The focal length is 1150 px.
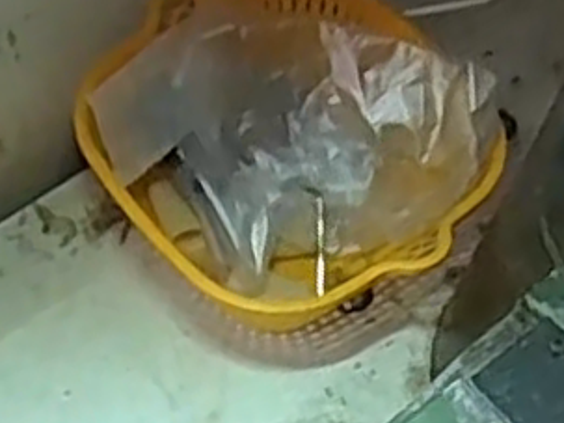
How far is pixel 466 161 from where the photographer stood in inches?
24.60

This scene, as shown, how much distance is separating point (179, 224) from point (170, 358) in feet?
0.263

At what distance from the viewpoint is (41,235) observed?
0.661 meters

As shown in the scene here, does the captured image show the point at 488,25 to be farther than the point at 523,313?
Yes

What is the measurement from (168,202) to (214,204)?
6.9cm

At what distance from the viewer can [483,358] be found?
1.417 ft

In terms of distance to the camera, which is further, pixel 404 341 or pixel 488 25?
pixel 488 25

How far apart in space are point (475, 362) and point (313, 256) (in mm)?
222

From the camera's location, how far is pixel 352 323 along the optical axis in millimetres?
638

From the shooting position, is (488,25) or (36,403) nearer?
(36,403)

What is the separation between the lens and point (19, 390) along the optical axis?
602 mm

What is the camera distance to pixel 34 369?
61.0cm

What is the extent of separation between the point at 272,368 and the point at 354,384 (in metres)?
0.045

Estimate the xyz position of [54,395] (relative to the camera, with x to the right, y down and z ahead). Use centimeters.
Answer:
(-12.0, 9.7, 60.2)

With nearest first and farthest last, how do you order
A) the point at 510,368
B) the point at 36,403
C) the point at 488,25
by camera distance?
the point at 510,368 → the point at 36,403 → the point at 488,25

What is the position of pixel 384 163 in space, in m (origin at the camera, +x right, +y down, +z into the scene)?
(0.057, -0.027, 0.637)

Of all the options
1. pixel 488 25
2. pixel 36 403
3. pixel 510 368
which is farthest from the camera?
pixel 488 25

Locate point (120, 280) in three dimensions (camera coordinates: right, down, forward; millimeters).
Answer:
(-91, 39, 645)

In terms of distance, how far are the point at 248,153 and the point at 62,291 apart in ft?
0.426

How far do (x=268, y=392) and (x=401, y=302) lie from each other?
95mm

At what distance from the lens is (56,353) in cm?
61.7

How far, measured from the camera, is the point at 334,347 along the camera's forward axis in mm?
629

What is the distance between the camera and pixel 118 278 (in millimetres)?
646
